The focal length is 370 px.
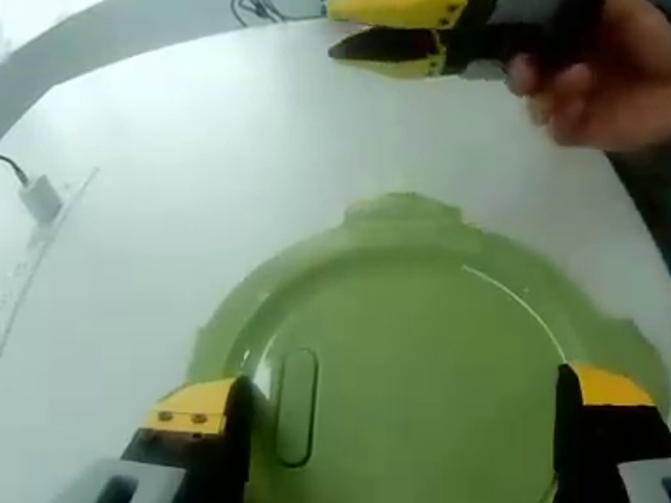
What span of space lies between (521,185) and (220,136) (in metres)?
0.304

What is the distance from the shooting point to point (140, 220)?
306 mm

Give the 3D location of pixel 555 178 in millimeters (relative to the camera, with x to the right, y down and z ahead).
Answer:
(183, -62, 266)

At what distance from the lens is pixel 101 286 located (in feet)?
0.865

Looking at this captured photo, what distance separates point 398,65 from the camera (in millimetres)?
167

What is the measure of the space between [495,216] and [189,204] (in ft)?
0.836

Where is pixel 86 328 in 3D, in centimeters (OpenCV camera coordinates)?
(-20.1, 6.1, 24.0)

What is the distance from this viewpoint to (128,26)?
3.383ft

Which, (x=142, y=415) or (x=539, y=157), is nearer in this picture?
(x=142, y=415)

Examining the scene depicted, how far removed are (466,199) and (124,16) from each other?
1.431 metres

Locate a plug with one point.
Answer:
[39, 202]

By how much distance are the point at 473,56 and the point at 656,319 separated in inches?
8.11

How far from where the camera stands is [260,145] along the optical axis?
1.142ft

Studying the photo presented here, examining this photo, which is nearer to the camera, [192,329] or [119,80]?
[192,329]

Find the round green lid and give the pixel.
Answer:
(410, 411)

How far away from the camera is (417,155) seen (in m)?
0.305

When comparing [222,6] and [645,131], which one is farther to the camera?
[222,6]

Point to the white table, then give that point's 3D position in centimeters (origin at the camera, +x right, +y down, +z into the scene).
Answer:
(175, 166), at (-16.9, -8.6, 35.1)

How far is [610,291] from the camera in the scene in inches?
7.61

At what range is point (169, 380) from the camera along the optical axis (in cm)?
20.7
